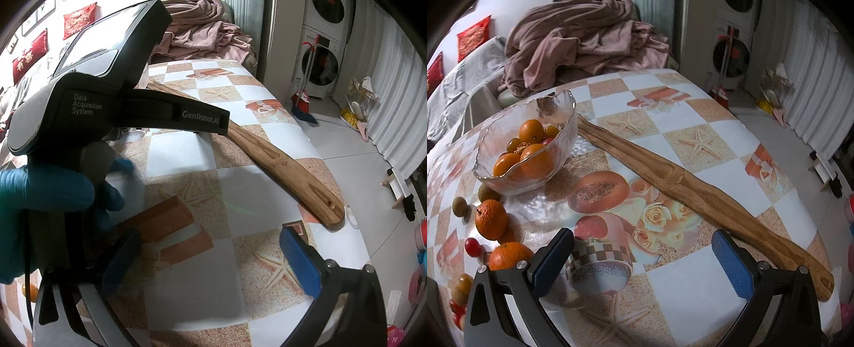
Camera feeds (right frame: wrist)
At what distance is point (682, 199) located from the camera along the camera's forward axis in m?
0.121

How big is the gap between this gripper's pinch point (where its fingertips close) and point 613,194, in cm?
3.4

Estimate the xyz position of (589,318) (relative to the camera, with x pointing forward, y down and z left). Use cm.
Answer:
(7.6, 8.9, 3.5)

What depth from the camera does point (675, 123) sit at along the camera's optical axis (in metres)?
0.188

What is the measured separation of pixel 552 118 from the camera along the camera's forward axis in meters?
0.171

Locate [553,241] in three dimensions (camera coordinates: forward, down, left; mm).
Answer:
(84, 36, 53)

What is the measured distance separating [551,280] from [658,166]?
11.3cm

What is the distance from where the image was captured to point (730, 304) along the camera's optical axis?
0.257 ft

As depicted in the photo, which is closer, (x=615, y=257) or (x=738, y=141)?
(x=615, y=257)

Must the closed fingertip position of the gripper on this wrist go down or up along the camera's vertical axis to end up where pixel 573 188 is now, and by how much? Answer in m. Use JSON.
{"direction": "up", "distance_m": 0.030}

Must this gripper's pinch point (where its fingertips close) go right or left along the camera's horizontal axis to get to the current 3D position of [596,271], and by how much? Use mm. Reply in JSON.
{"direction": "left", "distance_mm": 30}

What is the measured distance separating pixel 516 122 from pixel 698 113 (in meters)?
0.243

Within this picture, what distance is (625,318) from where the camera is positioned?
3.05 inches

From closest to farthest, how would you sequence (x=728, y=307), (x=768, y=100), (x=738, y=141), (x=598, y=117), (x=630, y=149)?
(x=728, y=307) → (x=630, y=149) → (x=738, y=141) → (x=598, y=117) → (x=768, y=100)

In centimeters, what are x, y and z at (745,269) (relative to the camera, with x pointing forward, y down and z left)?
(6.0, 4.3, -5.0)

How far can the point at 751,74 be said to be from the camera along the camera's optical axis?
134.8cm

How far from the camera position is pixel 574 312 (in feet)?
0.254

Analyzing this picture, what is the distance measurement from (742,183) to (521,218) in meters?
0.208

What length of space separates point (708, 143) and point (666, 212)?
0.319 feet

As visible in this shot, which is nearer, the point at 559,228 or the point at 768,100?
the point at 559,228

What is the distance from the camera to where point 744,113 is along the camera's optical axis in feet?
4.281

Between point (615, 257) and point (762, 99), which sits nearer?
point (615, 257)

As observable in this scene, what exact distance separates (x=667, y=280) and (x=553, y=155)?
0.121m

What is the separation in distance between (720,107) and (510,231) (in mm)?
307

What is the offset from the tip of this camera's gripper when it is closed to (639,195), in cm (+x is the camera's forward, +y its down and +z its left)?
(0.1, -2.4, 0.1)

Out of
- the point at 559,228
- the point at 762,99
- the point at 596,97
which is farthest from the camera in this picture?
the point at 762,99

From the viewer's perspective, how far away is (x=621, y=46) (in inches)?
19.42
